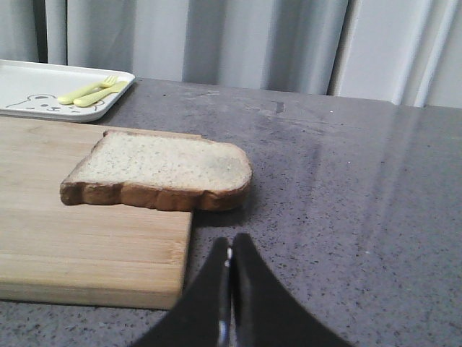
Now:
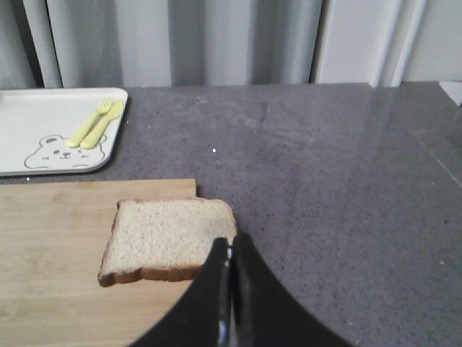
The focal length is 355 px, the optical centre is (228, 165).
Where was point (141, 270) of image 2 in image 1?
[121, 185]
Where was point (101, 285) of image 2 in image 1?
[63, 201]
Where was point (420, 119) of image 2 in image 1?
[452, 130]
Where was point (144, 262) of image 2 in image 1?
[127, 179]
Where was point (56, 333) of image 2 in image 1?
out of view
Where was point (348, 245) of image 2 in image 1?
[390, 213]
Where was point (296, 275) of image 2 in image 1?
[326, 232]
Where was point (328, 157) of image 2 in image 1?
[355, 143]
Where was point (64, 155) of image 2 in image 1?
[53, 108]
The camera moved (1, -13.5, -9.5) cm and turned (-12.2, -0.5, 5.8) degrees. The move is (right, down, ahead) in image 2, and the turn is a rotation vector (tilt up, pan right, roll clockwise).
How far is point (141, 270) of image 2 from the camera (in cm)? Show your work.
Match in image 1: (121, 185)
Lens distortion: small
Without the rotation = (121, 185) rotated by (12.2, 0.5, -5.8) degrees = (122, 120)
Parallax in y = 120 − 270 = -150 px
Pixels from centre = 120 − 165 = -45 px
Depth = (focal length × move down − pixels from centre × move ahead) ÷ parallax = (355 × (-13.5) − (-45) × (-9.5)) ÷ (-150) = (-4792.5 − 427.5) ÷ (-150) = -5220 ÷ (-150) = 34.8 cm
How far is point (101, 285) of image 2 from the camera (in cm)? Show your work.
Match in image 1: (63, 201)
Lens distortion: small
Without the rotation = (63, 201) rotated by (12.2, 0.5, -5.8) degrees = (68, 142)
Parallax in y = 142 − 285 = -143 px
Pixels from centre = 142 − 165 = -23 px
Depth = (focal length × move down − pixels from centre × move ahead) ÷ parallax = (355 × (-13.5) − (-23) × (-9.5)) ÷ (-143) = (-4792.5 − 218.5) ÷ (-143) = -5011 ÷ (-143) = 35.0 cm
